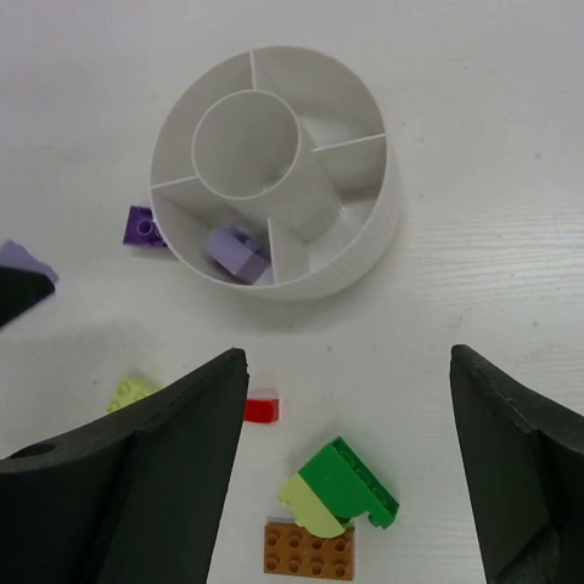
Input: If the photo were a map with north at the top, would the orange-brown brick seen at 296,552 be south of the purple lego seen at 236,256? Return JSON.
Output: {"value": "yes"}
Input: After applying np.flipud to the image, which would appear lower, the orange-brown brick seen at 296,552 or the purple lego seen at 236,256? Return JSON.
Output: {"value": "the purple lego"}
